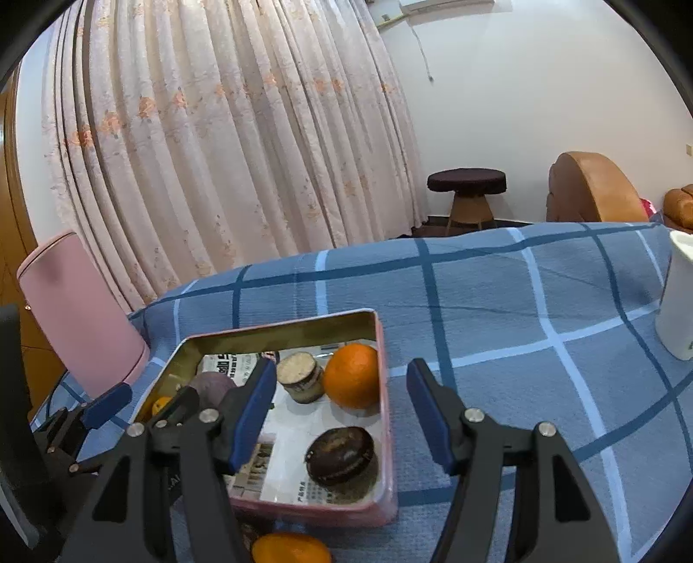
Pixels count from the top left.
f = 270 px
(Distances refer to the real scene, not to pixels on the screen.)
How far is pixel (500, 340) away from pixel (509, 201)? Roughly is fine. Don't use digits. -> Two hundred thirty-five centimetres.
Quick one: depth of pixel (156, 270)? Roughly is fine. Don't use digits. -> Eighty-two centimetres.
What's the distance from my viewpoint to pixel (230, 200)? Roughly is fine. Don't use digits. -> One hundred three centimetres.
Is pixel (509, 201) in excess of 100 centimetres from the lens? -> Yes.
Out of pixel (360, 239) and pixel (500, 340), which one is the farther away? -> Pixel (360, 239).
How far off is pixel (375, 290) from whoever took this picture? Roughly is fine. Don't use digits. -> Twenty-five centimetres.
